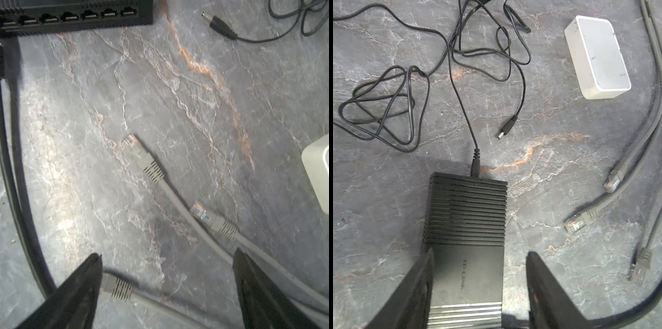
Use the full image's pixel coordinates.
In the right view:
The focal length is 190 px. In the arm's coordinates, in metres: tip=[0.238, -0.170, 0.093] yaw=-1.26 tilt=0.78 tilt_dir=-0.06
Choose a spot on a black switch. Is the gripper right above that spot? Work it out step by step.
Black switch: pixel (466, 212)
Where the gripper would land: (447, 246)
Offset right in the image ≈ 0.014 m
Offset up in the image ≈ 0.023 m
Image right, in the arm's axes = (cos(yaw), sin(yaw)) = (cos(-1.26), sin(-1.26)) = (0.306, -0.952)
Image up, in the arm's axes = (-sin(yaw), cos(yaw)) = (0.952, 0.306)
Move = offset right × image right + offset up × image up = 0.014 × (0.306, -0.952) + 0.023 × (0.952, 0.306) = (0.026, -0.006) m
Goal = tip + move = (0.238, -0.170) + (0.026, -0.006) = (0.264, -0.176) m
Distance to move = √(0.026² + (-0.006)²) = 0.027 m
Lined up (within 0.02 m)? 0.027 ≥ 0.02, so no
